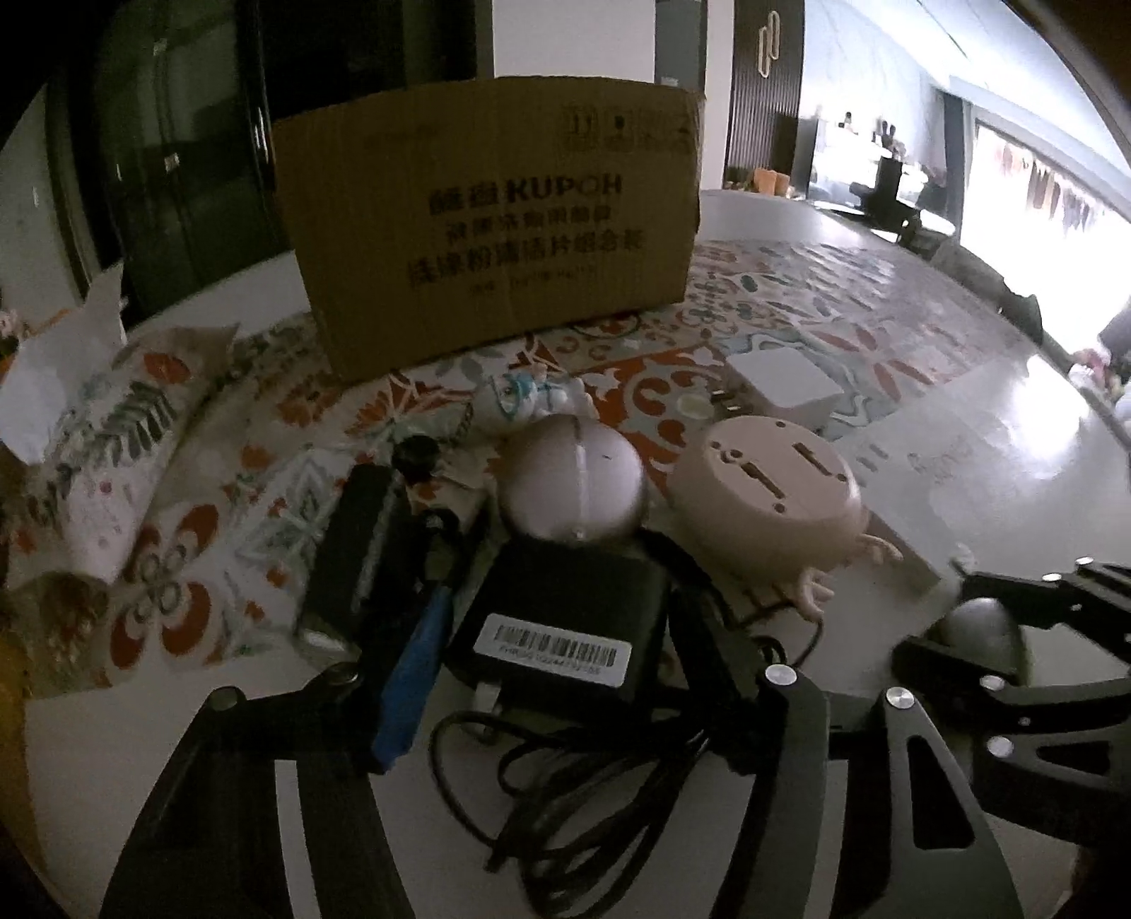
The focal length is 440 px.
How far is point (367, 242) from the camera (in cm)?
16.0
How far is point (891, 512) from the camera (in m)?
0.139
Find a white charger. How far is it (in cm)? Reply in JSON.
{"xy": [785, 382], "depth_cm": 18.3}
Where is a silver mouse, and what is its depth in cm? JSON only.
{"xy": [573, 481], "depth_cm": 13.6}
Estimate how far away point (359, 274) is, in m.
0.169
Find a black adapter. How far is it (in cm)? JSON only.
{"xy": [566, 623], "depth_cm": 10.2}
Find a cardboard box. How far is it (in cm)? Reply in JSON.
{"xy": [488, 213], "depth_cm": 17.6}
